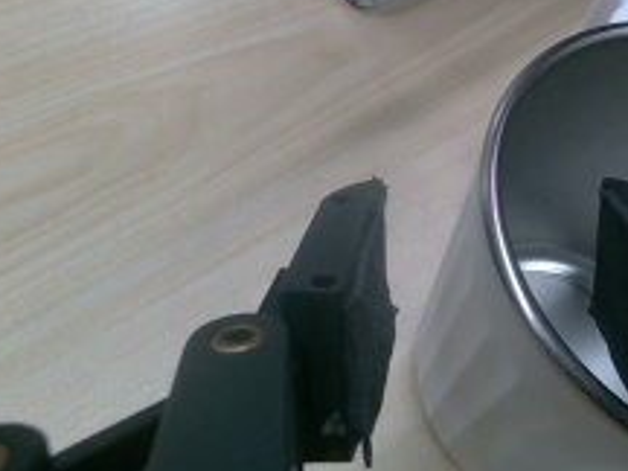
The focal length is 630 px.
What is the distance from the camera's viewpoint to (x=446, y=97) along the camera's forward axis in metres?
0.230

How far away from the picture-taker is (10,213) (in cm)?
20.7

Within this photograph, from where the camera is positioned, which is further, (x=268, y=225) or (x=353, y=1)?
(x=353, y=1)

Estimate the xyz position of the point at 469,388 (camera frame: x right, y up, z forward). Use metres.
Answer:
(0.032, -0.031, 0.127)

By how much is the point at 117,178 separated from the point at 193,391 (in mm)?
159

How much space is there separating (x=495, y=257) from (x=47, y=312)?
0.475ft

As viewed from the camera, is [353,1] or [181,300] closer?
[181,300]

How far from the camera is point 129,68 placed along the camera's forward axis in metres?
0.233

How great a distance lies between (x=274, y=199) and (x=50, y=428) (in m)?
0.087

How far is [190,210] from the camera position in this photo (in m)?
0.208

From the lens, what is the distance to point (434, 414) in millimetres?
166

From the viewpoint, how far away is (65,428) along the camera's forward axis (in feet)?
0.591

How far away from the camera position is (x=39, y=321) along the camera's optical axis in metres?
0.193

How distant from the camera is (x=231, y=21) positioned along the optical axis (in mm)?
244

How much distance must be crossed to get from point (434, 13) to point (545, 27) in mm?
47

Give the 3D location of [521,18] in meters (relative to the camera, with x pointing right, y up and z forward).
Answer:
(0.087, 0.091, 0.250)

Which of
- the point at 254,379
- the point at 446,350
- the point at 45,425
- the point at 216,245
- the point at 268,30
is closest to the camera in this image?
the point at 254,379

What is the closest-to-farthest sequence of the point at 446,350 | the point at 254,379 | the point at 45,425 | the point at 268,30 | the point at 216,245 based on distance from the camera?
the point at 254,379, the point at 446,350, the point at 45,425, the point at 216,245, the point at 268,30

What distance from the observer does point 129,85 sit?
0.753ft

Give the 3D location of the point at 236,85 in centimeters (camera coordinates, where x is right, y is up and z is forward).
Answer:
(-2.6, 5.4, 23.0)

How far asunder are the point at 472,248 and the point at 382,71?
5.78 inches

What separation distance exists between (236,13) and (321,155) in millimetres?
72
